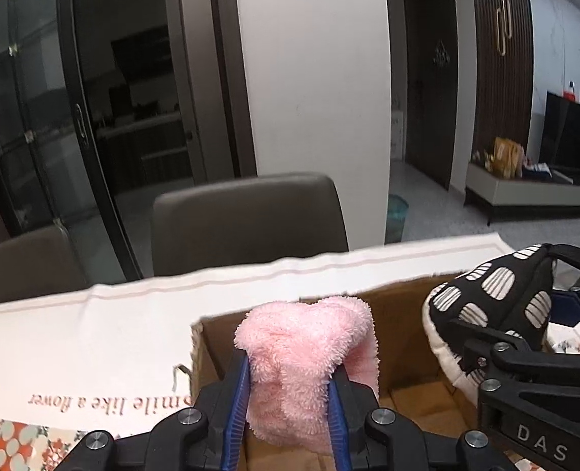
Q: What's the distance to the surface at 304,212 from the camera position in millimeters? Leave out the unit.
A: 583
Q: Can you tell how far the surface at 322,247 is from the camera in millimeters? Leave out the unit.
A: 588
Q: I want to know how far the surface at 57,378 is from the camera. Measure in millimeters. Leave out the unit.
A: 323
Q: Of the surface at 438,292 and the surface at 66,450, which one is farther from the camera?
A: surface at 66,450
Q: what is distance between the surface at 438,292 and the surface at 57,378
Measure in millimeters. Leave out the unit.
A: 482
